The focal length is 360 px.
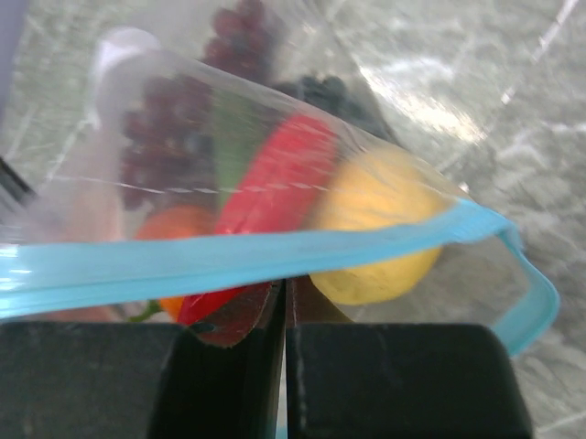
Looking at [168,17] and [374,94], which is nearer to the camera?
[374,94]

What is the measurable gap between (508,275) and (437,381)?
8.30 inches

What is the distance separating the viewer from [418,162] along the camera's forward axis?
0.226 meters

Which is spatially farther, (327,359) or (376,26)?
(376,26)

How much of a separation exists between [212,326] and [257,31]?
25.9 centimetres

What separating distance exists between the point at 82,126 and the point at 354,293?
362mm

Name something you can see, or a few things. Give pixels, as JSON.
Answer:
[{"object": "chili", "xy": [275, 174]}, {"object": "zipper", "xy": [256, 256]}]

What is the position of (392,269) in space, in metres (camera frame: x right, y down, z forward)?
(0.042, 0.024, 0.166)

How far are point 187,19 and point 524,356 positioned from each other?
35.3 centimetres

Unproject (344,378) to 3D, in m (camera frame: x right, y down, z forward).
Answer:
(0.004, 0.014, 0.031)

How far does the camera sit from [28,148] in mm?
439

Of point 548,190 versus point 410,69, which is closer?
point 548,190

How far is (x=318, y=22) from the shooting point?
25.1 cm

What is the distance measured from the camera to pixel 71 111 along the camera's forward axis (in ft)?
1.285

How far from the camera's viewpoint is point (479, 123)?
21.0cm

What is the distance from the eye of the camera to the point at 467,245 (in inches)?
8.59

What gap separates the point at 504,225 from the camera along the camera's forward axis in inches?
8.03

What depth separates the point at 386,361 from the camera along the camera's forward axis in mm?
32
